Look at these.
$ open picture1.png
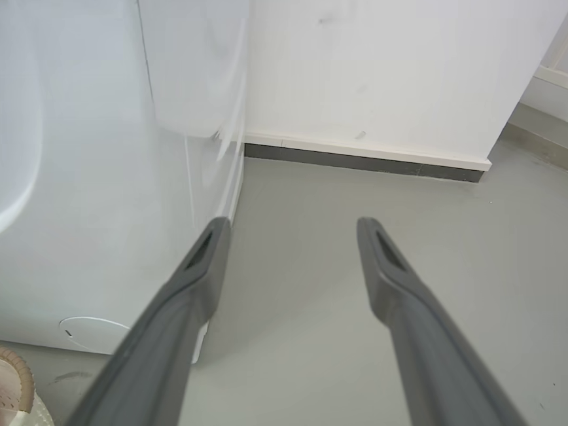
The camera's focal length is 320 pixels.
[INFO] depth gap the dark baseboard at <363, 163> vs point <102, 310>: 53 cm
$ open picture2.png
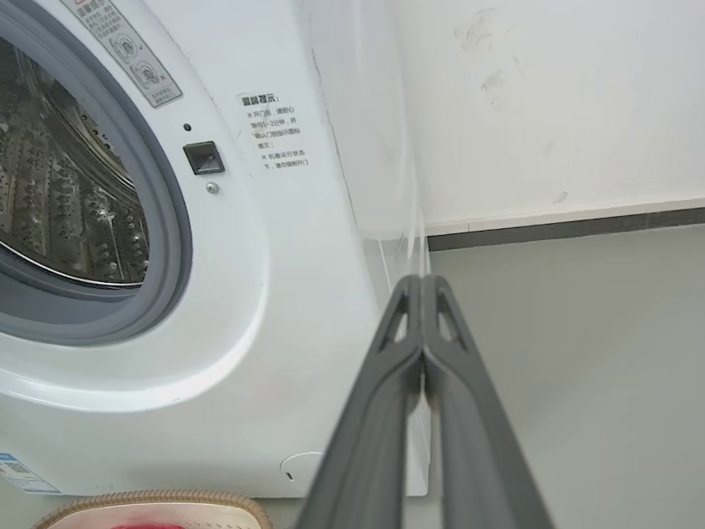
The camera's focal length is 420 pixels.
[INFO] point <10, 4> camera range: 28 cm
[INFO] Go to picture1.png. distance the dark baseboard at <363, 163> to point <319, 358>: 57 cm
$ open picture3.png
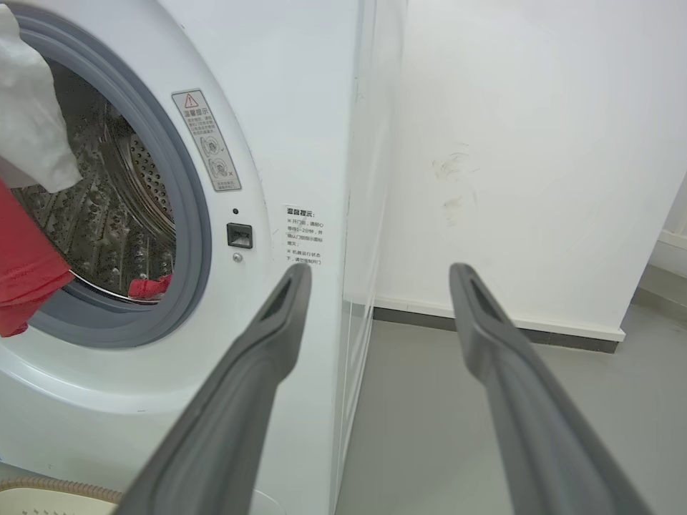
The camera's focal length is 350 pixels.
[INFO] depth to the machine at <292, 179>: 27 cm
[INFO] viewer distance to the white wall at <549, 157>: 77 cm
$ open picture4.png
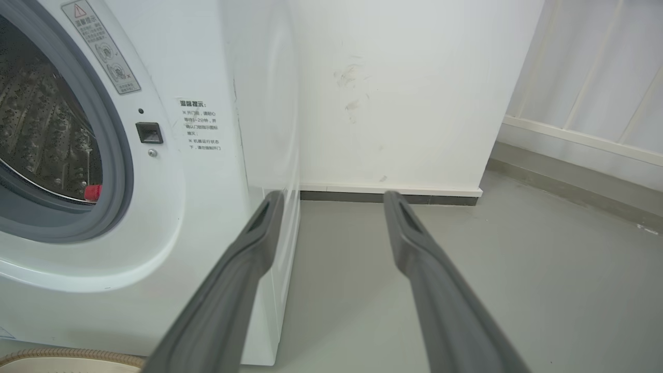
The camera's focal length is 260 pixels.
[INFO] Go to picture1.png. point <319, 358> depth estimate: 51 cm
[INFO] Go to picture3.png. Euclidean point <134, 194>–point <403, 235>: 60 cm
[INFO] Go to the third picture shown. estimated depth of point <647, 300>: 112 cm
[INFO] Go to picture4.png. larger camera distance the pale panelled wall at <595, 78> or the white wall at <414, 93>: the pale panelled wall
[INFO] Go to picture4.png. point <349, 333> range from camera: 56 cm
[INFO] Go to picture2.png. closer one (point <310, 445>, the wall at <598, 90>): point <310, 445>
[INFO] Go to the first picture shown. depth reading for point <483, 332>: 57 cm
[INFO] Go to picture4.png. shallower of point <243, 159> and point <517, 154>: point <243, 159>
